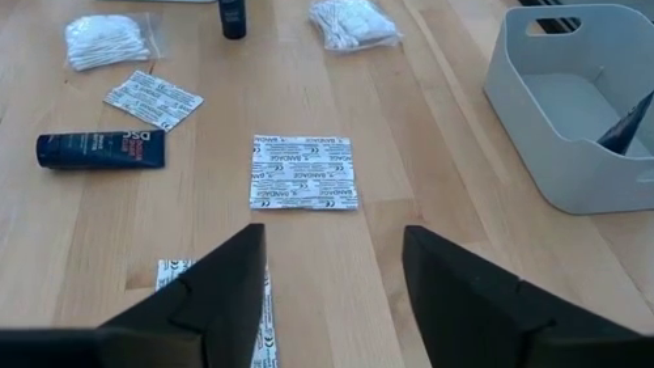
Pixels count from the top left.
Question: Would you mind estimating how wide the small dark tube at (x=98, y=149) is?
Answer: ~0.032 m.

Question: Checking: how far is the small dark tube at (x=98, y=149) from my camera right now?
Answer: ~0.366 m.

